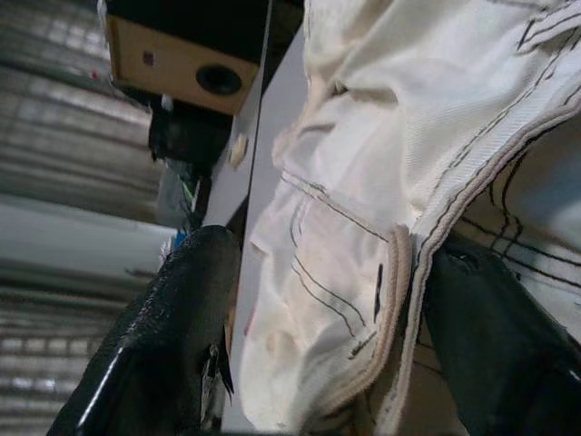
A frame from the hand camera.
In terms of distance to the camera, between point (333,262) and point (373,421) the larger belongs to point (333,262).
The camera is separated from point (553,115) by 8.2cm.
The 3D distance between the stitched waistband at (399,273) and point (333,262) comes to 7.5cm.
